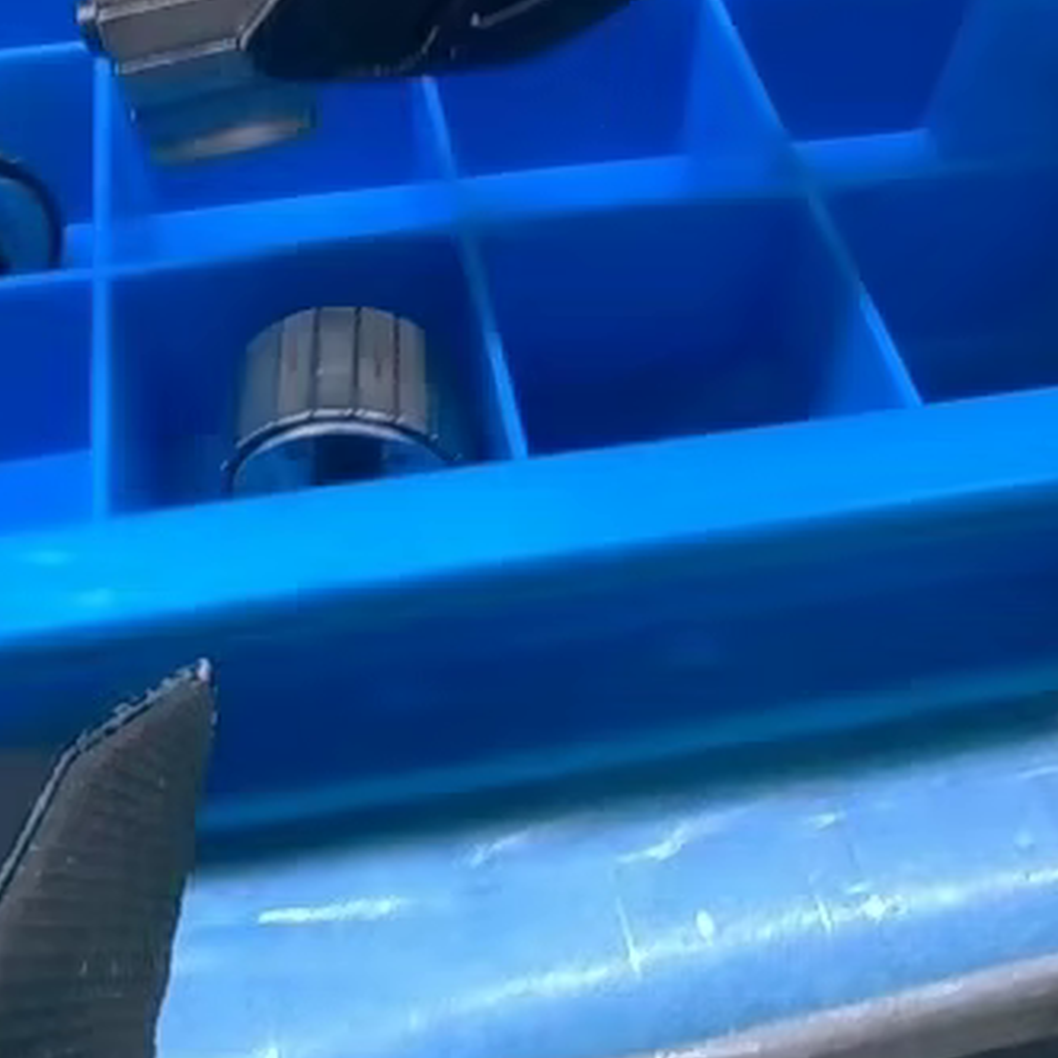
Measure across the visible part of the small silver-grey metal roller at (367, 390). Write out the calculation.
Actual size: about 2.8 cm
Opposite edges: (238, 408), (440, 380)
Apparent size = sqrt((440 - 238)^2 + (408 - 380)^2) = 204 px
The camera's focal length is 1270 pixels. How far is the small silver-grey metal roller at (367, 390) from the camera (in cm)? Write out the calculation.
Depth = focal length * actual size / apparent size = 1270 * 2.8 / 204 = 17.4 cm
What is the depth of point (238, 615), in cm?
12.2
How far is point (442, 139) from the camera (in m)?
0.205
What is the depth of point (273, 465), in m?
0.168
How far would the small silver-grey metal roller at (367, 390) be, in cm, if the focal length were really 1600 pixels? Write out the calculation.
Depth = focal length * actual size / apparent size = 1600 * 2.8 / 204 = 22.0 cm
